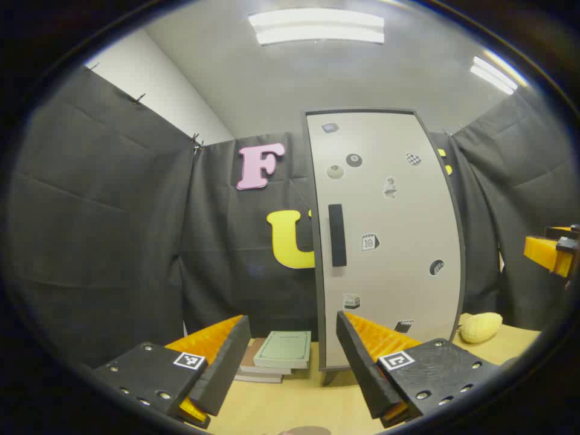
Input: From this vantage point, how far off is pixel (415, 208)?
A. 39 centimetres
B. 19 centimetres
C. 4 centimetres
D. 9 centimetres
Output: A. 39 centimetres
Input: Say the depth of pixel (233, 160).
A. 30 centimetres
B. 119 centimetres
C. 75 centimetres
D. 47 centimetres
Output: B. 119 centimetres
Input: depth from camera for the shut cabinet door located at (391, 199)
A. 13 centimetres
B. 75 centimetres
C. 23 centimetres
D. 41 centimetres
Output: D. 41 centimetres
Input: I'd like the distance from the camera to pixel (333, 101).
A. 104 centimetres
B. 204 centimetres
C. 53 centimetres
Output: B. 204 centimetres
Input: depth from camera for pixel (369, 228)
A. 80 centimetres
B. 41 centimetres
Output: B. 41 centimetres
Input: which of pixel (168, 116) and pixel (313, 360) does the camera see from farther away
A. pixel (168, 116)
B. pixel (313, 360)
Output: A. pixel (168, 116)
